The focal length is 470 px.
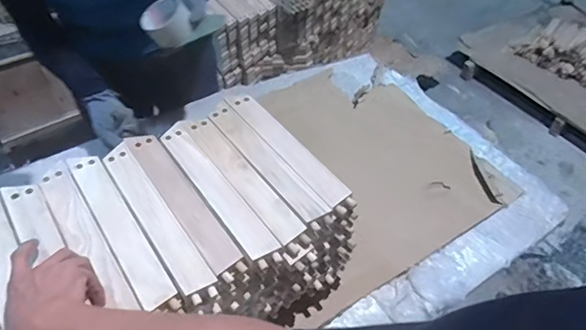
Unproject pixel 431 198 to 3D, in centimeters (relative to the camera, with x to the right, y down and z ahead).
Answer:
(27.4, 6.6, 93.6)

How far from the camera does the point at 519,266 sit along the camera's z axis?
1720 mm

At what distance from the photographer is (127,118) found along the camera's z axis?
0.952 meters

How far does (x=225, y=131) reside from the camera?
2.540 feet

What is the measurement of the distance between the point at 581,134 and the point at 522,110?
0.274 metres

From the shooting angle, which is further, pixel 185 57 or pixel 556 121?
pixel 556 121

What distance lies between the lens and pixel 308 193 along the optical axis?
2.239 ft

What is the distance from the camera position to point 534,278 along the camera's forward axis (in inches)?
66.72

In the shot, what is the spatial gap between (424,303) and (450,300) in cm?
4.6

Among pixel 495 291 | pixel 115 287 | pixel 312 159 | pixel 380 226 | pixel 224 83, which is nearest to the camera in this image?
pixel 115 287

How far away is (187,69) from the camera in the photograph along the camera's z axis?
1.217m

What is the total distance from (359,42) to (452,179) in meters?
1.566

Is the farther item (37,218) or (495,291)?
(495,291)

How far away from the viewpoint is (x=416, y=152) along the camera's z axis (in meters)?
1.049

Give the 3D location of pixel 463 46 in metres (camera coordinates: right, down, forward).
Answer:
(0.943, -0.656, 2.617)

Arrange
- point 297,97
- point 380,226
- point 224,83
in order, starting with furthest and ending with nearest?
point 224,83
point 297,97
point 380,226

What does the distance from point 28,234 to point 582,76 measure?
2510mm

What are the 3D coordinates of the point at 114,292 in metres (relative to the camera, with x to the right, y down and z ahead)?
(-0.216, 0.154, 0.573)

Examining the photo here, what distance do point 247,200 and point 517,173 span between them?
0.639 metres

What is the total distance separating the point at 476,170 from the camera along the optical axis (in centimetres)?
100.5

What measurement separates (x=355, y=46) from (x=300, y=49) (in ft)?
1.347

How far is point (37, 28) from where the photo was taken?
0.923 metres

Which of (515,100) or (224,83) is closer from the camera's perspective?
(224,83)
